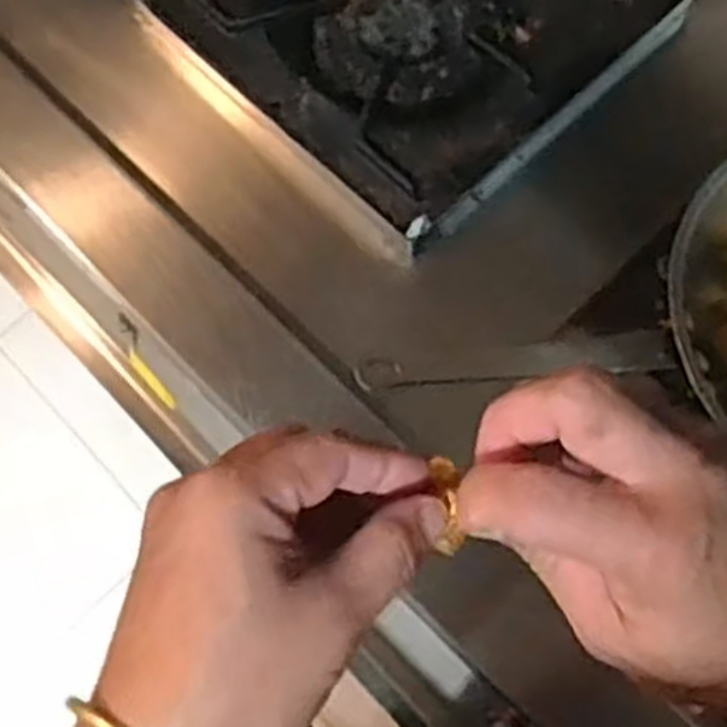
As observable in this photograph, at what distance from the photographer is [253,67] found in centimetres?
75.9

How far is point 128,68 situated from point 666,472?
59.8 cm

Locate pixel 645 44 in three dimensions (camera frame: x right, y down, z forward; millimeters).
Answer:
(209, -236, 758)

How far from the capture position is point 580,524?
324 millimetres

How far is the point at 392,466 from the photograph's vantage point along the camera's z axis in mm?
372

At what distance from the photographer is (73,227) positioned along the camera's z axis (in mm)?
712

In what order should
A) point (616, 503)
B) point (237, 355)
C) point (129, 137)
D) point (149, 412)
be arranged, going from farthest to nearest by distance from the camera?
point (149, 412), point (129, 137), point (237, 355), point (616, 503)

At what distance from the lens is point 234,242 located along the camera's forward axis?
74.2 centimetres

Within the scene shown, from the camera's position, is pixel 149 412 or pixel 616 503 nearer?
pixel 616 503

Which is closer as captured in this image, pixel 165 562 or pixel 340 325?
pixel 165 562

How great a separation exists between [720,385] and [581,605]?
0.986ft

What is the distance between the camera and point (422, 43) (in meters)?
0.806

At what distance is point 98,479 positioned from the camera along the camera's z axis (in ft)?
4.693

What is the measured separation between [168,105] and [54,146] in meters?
0.091

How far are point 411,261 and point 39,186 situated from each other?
0.267 meters

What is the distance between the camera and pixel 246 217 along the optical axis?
2.445ft

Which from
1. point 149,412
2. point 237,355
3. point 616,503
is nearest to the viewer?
point 616,503

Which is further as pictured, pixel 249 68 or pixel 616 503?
pixel 249 68

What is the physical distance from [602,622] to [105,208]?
0.484 meters

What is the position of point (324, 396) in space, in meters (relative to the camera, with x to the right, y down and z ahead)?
(-0.025, 0.021, 0.685)

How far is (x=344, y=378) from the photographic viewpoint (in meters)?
0.685

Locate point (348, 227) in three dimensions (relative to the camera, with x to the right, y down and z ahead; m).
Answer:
(-0.011, -0.096, 0.734)

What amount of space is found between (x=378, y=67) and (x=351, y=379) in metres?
0.270
